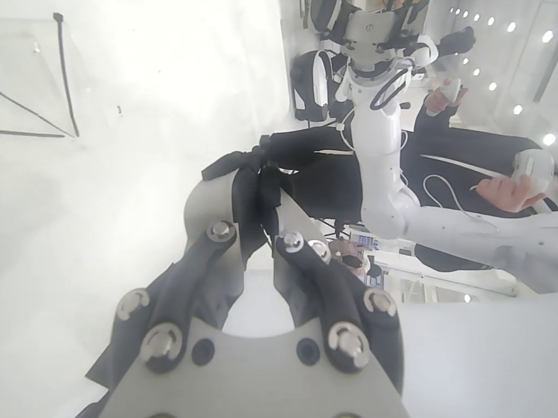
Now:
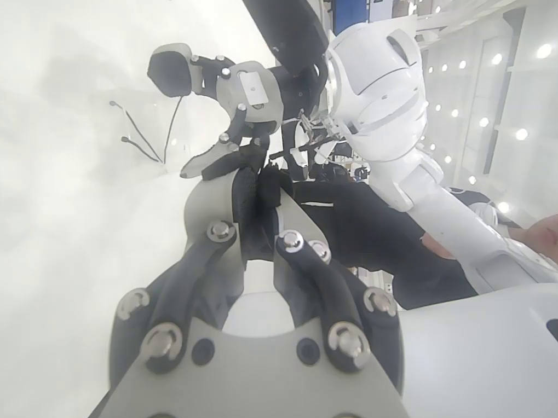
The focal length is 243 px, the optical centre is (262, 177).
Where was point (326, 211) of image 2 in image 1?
[342, 160]
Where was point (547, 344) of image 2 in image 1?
out of view
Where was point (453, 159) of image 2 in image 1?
[499, 86]
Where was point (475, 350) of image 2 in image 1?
[526, 393]
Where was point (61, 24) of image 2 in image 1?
out of view
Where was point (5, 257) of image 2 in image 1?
out of view
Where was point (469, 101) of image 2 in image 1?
[532, 9]
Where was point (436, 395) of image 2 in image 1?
out of view
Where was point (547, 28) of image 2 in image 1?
out of view
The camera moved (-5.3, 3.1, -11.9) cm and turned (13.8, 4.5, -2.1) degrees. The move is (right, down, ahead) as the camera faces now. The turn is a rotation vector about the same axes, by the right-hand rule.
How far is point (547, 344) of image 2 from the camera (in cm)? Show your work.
Match in image 1: out of view, so can't triangulate
Depth ~ 27.2 cm
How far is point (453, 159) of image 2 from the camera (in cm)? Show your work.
Match in image 1: (499, 86)
Lens distortion: small
With the camera's turn undone = (499, 86) rotated by (-13.8, -4.5, 2.1) degrees = (456, 159)
Parallax in x = 456 - 453 = 3 px, too small to triangulate
Depth ~ 548.6 cm
